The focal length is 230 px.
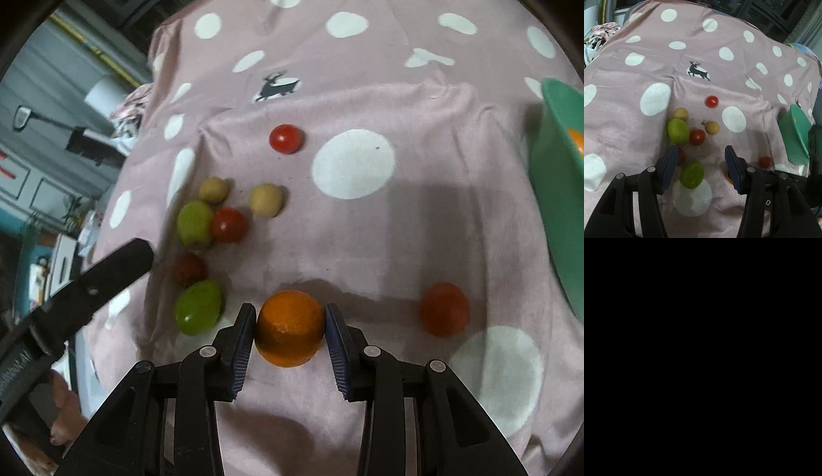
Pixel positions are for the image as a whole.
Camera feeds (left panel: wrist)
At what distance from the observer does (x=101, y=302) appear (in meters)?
0.073

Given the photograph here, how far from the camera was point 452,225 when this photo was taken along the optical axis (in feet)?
0.370

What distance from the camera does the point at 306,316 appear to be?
0.106 metres

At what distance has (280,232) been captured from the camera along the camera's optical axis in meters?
0.167

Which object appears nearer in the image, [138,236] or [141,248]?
[141,248]

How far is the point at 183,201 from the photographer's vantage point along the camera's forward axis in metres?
0.194

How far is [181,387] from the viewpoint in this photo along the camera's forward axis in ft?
0.182

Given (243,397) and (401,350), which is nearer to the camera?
(401,350)

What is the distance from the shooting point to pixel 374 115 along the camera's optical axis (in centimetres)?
15.7

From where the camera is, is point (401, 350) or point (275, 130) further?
point (275, 130)

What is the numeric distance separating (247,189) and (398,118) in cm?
14.8

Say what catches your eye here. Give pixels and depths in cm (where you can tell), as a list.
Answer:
- orange fruit (576,141)
- red tomato (444,310): 9.0 cm
- green lime (199,308): 14.4 cm

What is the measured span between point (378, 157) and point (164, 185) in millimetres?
248

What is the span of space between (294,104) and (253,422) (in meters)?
0.250

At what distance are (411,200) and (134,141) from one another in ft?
2.280

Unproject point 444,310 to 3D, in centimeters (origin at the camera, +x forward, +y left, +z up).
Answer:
(9.0, -7.5, -2.9)

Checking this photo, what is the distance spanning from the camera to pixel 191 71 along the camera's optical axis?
368 mm

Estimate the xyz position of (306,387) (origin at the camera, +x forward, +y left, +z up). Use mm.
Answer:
(120, -9, -83)
